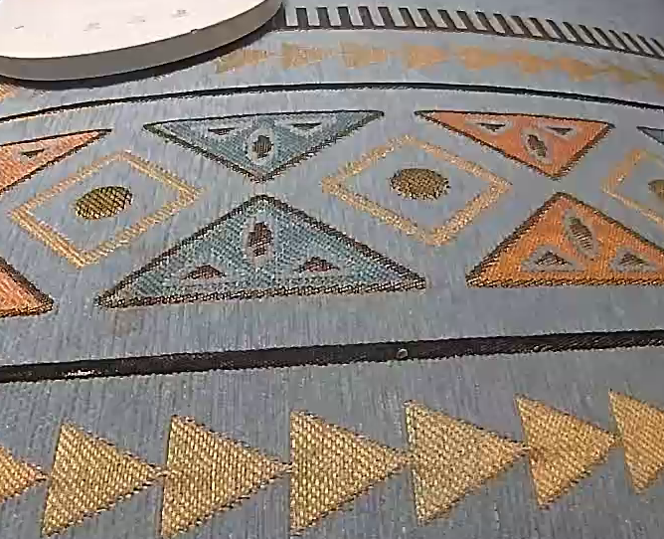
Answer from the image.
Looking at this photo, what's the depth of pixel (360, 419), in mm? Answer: Approx. 130 mm
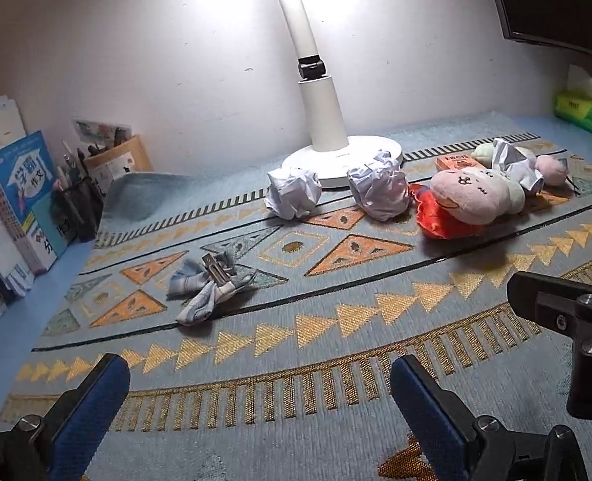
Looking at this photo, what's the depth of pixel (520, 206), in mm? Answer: Approx. 212 mm
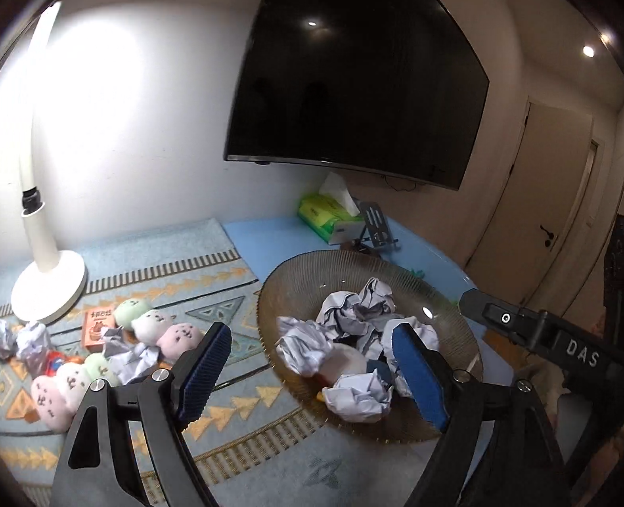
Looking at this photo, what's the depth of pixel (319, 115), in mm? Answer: Approx. 335 mm
